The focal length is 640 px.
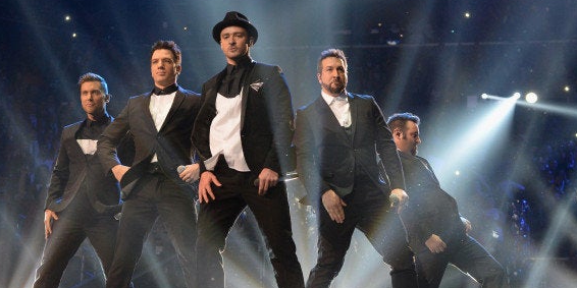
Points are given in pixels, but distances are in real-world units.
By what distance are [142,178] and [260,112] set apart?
95 cm

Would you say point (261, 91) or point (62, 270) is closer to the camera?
point (261, 91)

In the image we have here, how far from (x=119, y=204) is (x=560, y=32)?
37.9 ft

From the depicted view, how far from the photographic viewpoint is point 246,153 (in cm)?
375

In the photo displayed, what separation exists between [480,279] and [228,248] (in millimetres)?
3197

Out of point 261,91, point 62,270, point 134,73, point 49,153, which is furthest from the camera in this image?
point 134,73

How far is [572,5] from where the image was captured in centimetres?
1329

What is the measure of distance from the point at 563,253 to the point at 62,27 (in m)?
9.49

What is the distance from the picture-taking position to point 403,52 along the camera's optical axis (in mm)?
13925

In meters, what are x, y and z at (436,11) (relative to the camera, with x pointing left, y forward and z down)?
(-3.20, 13.81, -2.86)

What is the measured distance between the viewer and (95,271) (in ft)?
25.9

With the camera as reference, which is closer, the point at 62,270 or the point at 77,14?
the point at 62,270

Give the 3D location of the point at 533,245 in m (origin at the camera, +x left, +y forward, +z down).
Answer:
(-3.53, 9.19, 1.47)

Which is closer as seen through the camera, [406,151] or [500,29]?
[406,151]

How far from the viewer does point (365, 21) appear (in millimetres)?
13946

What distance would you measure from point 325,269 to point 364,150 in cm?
81

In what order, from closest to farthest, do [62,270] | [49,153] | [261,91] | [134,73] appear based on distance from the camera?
1. [261,91]
2. [62,270]
3. [49,153]
4. [134,73]

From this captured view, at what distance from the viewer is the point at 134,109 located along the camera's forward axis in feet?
14.4

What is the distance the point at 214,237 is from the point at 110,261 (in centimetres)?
134

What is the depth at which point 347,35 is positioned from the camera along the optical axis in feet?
45.7

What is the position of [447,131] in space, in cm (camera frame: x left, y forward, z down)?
(-340, 1375, -26)

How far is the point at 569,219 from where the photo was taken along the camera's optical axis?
9877 mm

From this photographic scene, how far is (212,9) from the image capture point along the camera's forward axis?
13.1m
